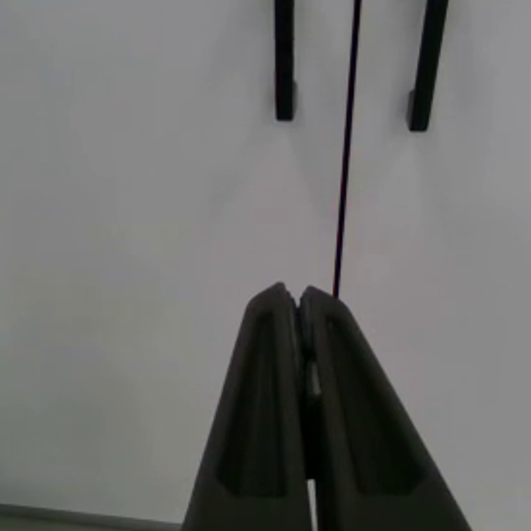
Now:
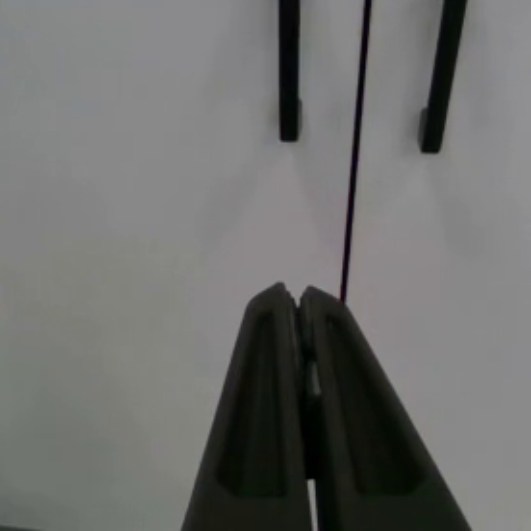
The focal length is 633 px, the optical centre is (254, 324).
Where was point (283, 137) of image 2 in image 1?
[279, 117]
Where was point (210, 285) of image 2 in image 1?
[210, 263]
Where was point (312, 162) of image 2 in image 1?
[307, 143]
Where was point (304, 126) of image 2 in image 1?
[299, 106]
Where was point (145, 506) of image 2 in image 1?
[146, 487]
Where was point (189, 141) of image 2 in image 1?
[190, 122]
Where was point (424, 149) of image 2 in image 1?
[412, 128]
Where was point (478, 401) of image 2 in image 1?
[467, 375]
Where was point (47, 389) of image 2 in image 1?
[53, 366]
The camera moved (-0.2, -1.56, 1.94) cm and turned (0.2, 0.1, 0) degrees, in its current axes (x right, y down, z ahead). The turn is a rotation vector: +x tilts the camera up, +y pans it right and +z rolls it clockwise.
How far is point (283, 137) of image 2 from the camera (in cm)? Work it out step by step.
In image 1: (279, 117)
Lens distortion: small
Without the rotation = (279, 117) rotated by (-0.2, -0.1, 0) degrees = (278, 119)
Parallax in y = 119 - 137 = -18 px
Pixels from centre = 119 - 324 = -205 px
Depth = (focal length × move down - pixels from centre × move ahead) / parallax = (633 × (-1.56) - (-205) × 1.94) / (-18) = (-987.48 - (-397.7)) / (-18) = -589.78 / (-18) = 32.8 cm
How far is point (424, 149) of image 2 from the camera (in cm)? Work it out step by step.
In image 1: (412, 128)
Lens distortion: small
Without the rotation = (412, 128) rotated by (-0.2, -0.1, 0) degrees = (411, 131)
Parallax in y = 131 - 149 = -18 px
Pixels from centre = 131 - 324 = -193 px
Depth = (focal length × move down - pixels from centre × move ahead) / parallax = (633 × (-1.56) - (-193) × 1.94) / (-18) = (-987.48 - (-374.42)) / (-18) = -613.06 / (-18) = 34.1 cm
